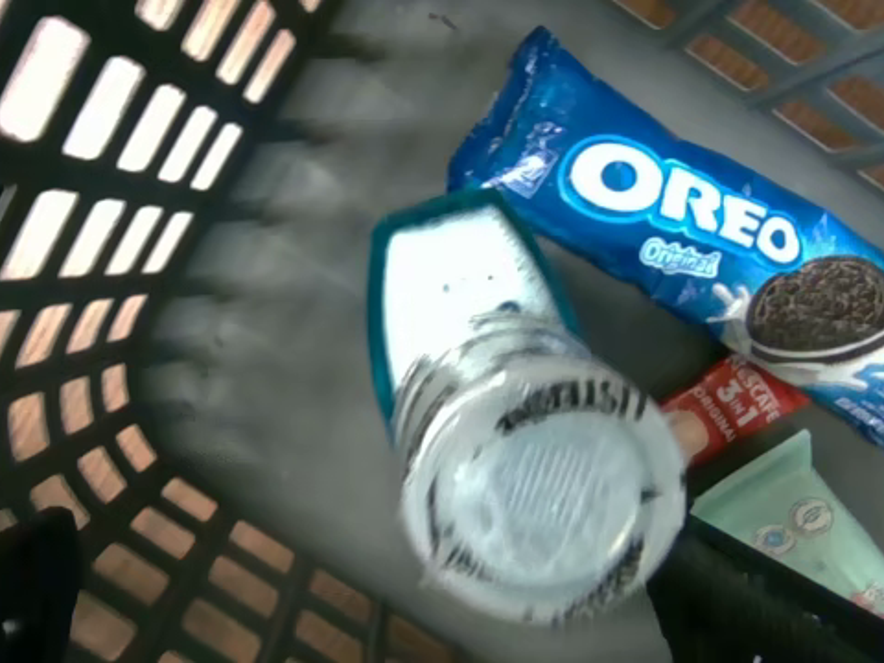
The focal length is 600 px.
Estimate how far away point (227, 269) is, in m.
0.237
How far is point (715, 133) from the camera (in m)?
0.209
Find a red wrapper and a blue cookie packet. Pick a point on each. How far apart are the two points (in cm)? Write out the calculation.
Red wrapper: pixel (737, 398), depth ~ 22.2 cm
Blue cookie packet: pixel (737, 255), depth ~ 20.2 cm
Difference across the image ~ 5.3 cm
Depth difference = 22.2 - 20.2 = 2.0 cm
Distance = sqrt(difference across the image**2 + depth difference**2) = sqrt(5.3**2 + 2.0**2) = 5.7 cm
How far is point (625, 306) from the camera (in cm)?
22.8
